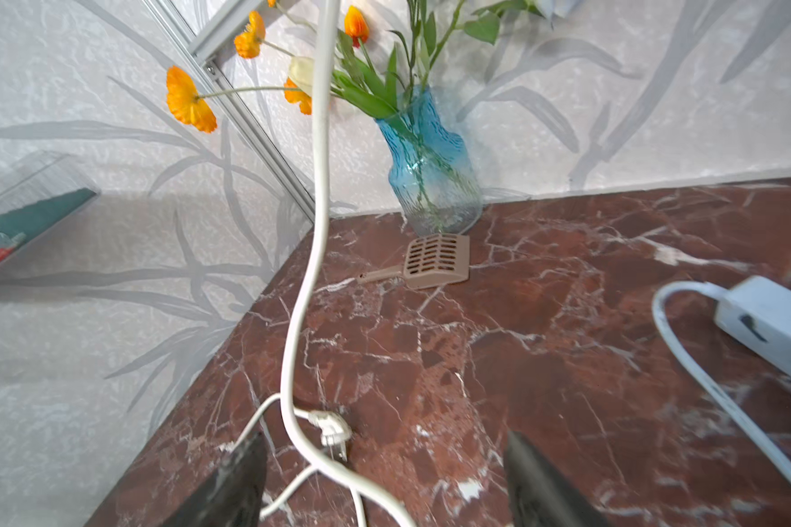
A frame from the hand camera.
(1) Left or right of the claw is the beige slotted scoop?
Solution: right
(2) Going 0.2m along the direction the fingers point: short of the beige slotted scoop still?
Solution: yes
